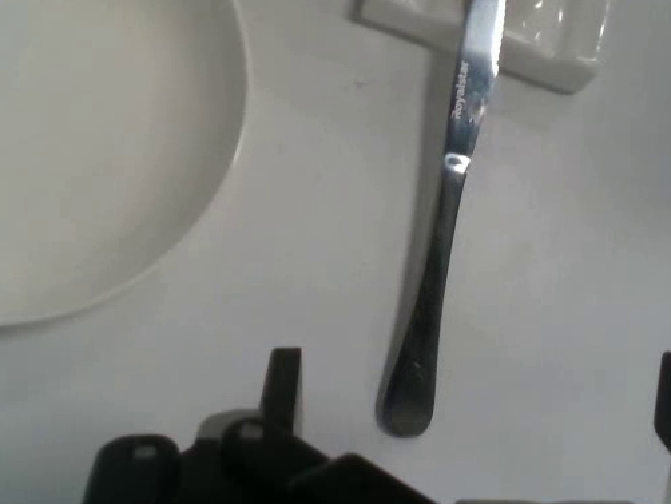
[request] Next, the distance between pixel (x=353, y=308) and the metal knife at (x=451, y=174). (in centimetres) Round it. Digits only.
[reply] 7
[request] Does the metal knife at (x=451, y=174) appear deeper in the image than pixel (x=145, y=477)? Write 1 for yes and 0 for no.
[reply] 1
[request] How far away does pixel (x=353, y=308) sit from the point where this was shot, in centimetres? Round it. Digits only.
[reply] 33
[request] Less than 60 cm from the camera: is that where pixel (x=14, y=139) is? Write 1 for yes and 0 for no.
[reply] 1
